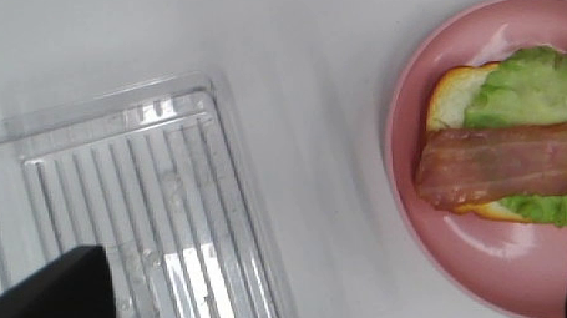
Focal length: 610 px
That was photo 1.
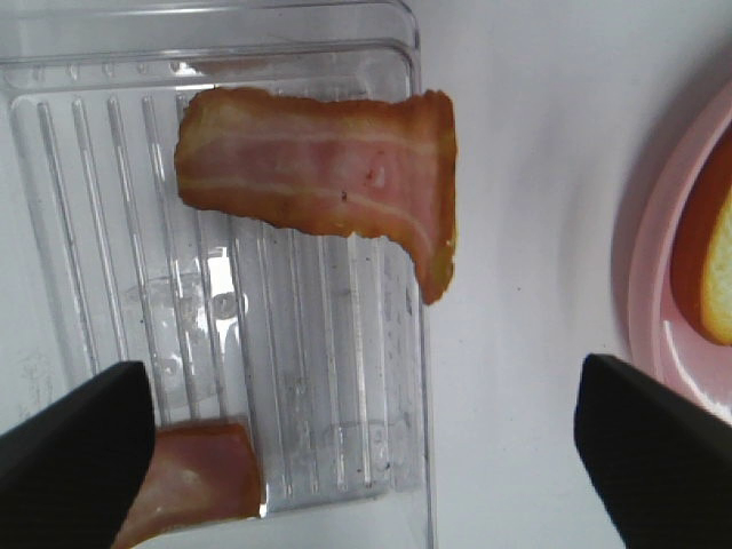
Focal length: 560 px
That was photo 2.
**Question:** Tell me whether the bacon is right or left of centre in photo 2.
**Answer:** left

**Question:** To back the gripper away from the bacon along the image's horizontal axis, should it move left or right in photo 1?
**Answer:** left

